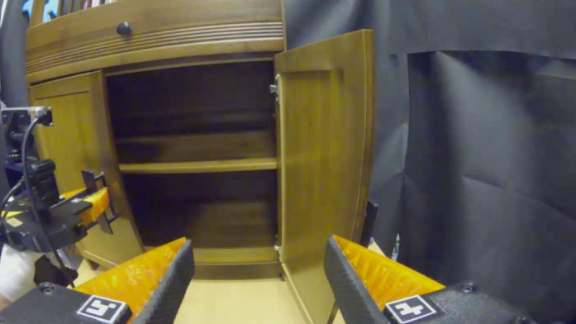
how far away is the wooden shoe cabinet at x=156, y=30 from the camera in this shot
14.4 inches
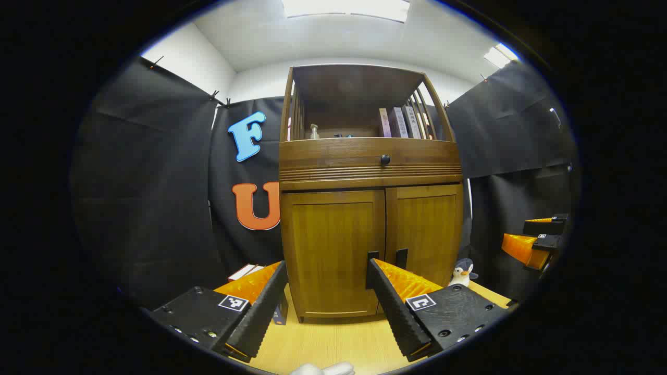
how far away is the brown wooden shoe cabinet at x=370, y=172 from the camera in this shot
17.1 inches
